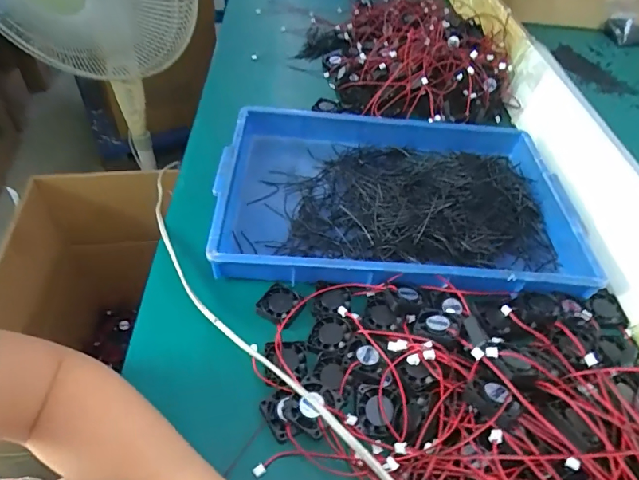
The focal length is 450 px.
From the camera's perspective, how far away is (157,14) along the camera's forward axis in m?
0.878

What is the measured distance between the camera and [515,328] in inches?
18.27

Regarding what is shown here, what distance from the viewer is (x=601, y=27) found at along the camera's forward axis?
1112mm

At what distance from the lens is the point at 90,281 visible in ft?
3.500

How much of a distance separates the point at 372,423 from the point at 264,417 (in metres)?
0.093

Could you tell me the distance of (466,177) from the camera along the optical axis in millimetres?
596

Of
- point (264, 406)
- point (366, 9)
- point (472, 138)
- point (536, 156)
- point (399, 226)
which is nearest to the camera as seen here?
point (264, 406)

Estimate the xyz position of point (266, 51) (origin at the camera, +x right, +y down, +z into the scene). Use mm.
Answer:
(-113, -402, 952)

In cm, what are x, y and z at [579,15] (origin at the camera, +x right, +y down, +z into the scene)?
(64.9, -56.0, 111.3)

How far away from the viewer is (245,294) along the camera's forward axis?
479 mm

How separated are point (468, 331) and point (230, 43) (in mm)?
890

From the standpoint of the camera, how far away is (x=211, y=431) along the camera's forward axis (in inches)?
15.47

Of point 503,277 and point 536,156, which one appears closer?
point 503,277

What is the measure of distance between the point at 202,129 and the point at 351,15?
494mm

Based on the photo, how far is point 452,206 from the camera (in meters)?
0.523

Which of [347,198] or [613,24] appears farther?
[613,24]

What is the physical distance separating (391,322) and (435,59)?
1.601 ft

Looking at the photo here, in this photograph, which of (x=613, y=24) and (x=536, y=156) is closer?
(x=536, y=156)

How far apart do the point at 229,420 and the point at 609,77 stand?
3.409 ft

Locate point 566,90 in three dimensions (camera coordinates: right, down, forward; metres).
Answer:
(0.380, -0.230, 0.686)

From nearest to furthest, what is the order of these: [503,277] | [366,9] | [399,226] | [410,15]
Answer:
[503,277]
[399,226]
[410,15]
[366,9]

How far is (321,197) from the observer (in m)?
0.576

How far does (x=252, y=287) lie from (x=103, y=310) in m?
0.793
